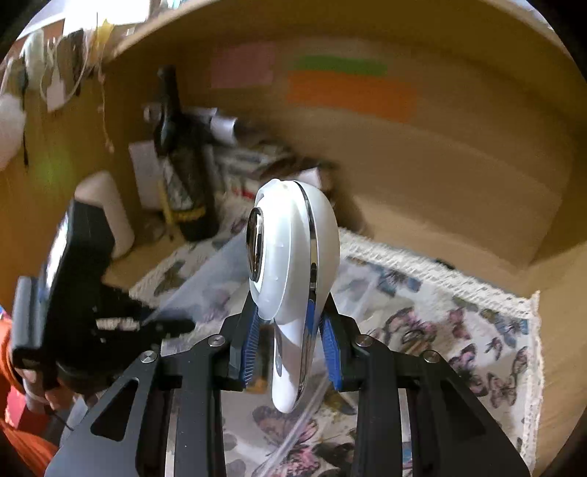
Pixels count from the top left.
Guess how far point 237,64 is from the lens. Depth: 32.3 centimeters.
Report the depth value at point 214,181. Estimated at 34.5 centimeters.
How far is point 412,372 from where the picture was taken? Looks like 6.1 centimeters.
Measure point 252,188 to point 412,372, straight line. About 32.7 centimeters, straight-line.
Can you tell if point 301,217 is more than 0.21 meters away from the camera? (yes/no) No
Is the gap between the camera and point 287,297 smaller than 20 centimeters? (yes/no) Yes
